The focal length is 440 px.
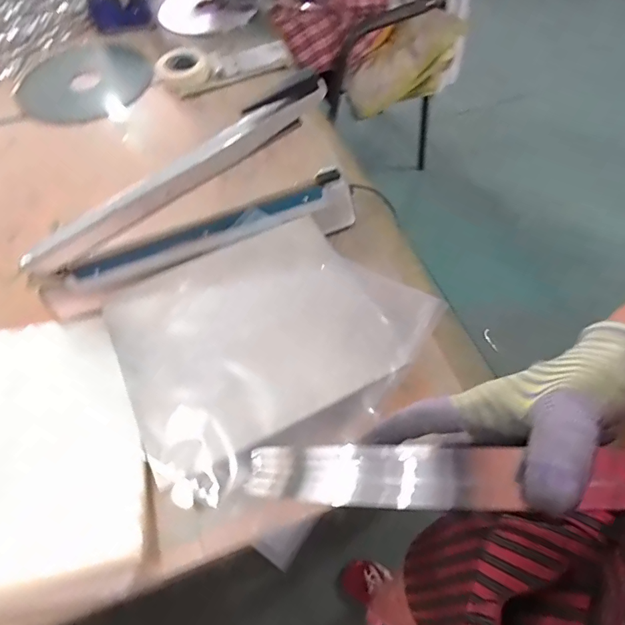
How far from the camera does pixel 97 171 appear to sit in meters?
1.07

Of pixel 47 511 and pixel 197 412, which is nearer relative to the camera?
pixel 197 412

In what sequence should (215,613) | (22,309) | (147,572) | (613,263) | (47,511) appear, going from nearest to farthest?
(147,572) → (47,511) → (22,309) → (215,613) → (613,263)

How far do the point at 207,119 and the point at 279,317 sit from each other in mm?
581

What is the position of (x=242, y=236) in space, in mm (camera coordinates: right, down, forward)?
(-114, -124, 706)

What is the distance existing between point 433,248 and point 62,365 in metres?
1.50

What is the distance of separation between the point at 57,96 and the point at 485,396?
1294 millimetres

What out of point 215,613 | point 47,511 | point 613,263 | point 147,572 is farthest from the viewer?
point 613,263

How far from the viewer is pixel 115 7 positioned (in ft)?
3.70

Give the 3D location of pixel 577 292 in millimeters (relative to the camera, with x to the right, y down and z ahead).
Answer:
(1042, -78, 1717)

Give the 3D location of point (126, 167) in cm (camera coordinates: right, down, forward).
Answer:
(-45.7, -35.5, 107.2)

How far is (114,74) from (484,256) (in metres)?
1.43

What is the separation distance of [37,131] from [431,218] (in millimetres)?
1337

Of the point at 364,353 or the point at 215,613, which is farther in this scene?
the point at 215,613

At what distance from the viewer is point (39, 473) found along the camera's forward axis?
0.64 m

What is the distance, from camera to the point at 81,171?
1.06 m

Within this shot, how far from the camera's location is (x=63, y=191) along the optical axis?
3.511ft

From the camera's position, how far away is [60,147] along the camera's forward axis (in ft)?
3.38

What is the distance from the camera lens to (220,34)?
1131mm

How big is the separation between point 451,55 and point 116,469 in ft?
4.86

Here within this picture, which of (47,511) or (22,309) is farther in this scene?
(22,309)

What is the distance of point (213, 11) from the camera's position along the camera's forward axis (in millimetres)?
1212

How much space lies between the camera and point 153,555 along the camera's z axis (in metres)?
0.52
